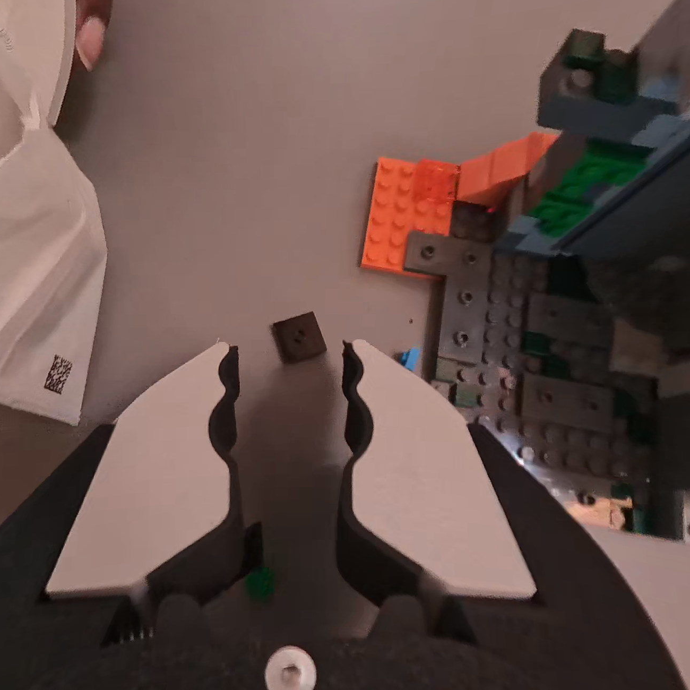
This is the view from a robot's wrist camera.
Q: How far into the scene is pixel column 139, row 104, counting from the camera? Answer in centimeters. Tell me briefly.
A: The camera is 17.9cm from pixel column 139, row 104.
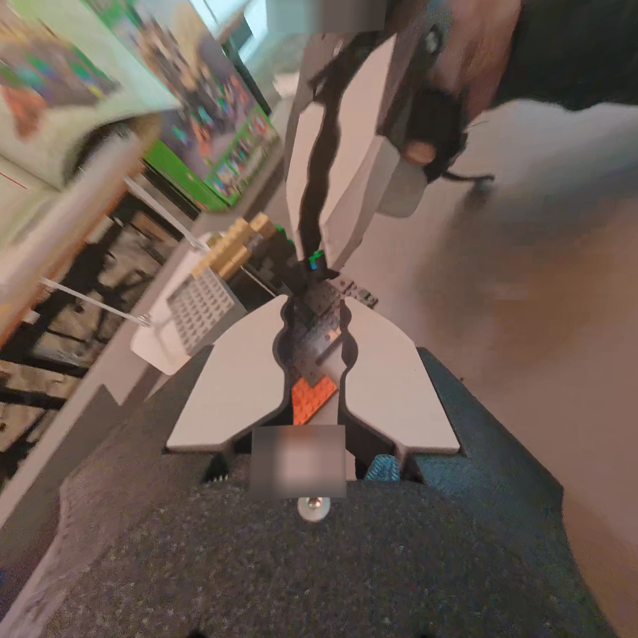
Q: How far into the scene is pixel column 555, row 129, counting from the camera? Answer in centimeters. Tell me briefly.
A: The camera is 23.5cm from pixel column 555, row 129.
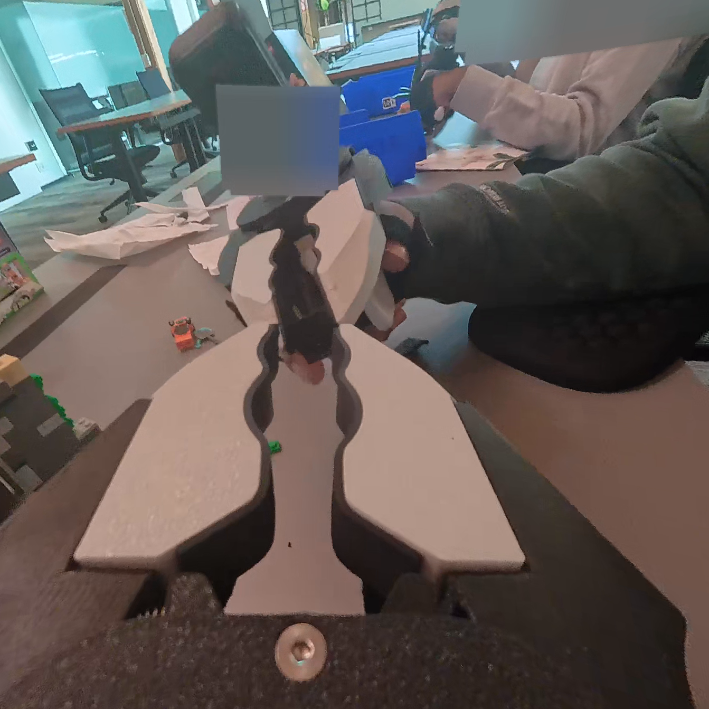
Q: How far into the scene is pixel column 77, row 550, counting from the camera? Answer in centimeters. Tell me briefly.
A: The camera is 5.8cm from pixel column 77, row 550.
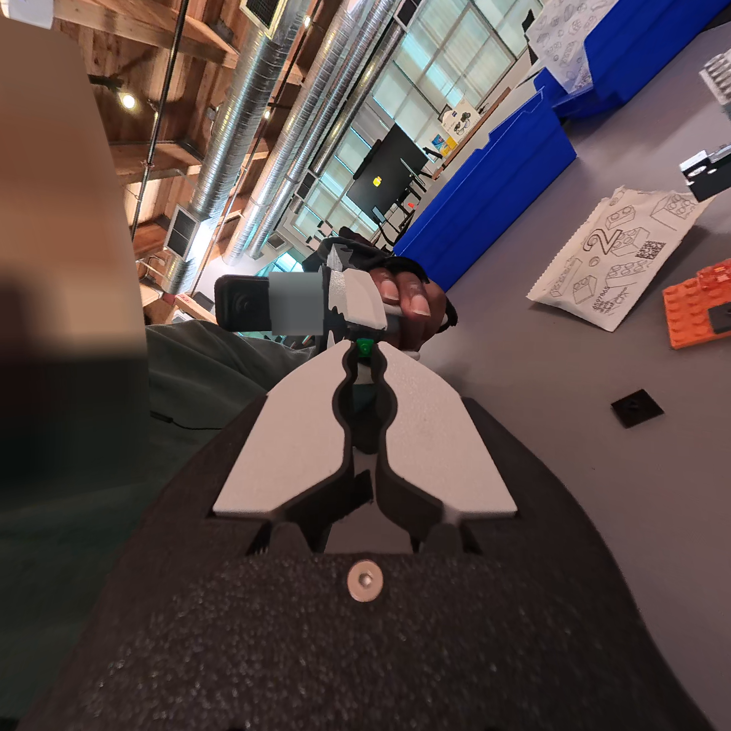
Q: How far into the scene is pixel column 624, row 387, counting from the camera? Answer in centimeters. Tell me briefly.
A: The camera is 16.9cm from pixel column 624, row 387.
